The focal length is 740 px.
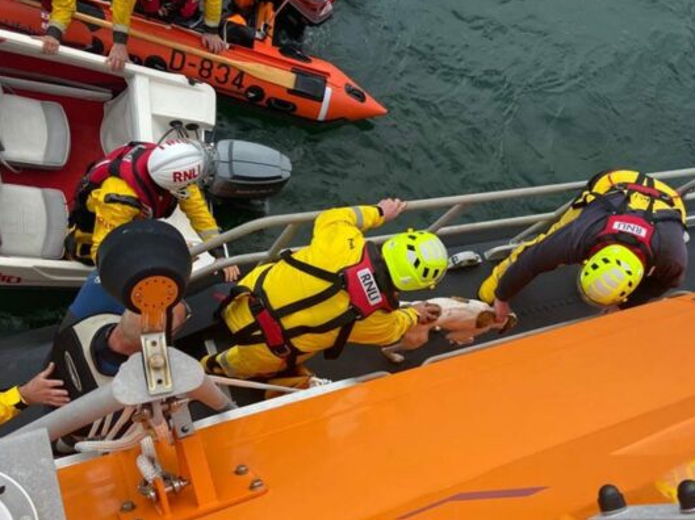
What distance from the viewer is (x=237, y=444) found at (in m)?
2.18

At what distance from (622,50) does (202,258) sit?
6.33 m

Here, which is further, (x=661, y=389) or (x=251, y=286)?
(x=251, y=286)

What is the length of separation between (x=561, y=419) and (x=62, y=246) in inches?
149

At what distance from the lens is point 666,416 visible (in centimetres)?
243

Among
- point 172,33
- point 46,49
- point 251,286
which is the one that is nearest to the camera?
point 251,286

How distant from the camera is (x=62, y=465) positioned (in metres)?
2.06

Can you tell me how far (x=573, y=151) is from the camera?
26.1 feet

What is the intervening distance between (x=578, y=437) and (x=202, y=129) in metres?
4.10

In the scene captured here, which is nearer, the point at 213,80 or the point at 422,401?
the point at 422,401

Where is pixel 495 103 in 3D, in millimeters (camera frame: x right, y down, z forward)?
(1622, -1714, 8015)

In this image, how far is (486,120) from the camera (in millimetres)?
7882

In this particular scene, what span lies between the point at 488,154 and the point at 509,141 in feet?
1.09

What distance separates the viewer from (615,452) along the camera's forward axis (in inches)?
83.0

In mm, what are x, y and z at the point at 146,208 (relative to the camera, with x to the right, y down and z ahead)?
(-1171, -303, 4392)

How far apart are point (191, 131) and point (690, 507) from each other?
472 cm

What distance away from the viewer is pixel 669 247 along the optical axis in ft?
14.0

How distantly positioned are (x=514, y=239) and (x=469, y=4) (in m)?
4.32

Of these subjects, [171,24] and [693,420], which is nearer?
[693,420]

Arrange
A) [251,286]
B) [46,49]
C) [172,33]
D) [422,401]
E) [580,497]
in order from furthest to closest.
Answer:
[172,33]
[46,49]
[251,286]
[422,401]
[580,497]

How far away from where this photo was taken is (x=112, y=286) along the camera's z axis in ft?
5.09

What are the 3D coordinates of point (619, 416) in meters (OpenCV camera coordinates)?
(0.91, 0.52, 2.42)

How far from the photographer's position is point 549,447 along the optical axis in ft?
7.22
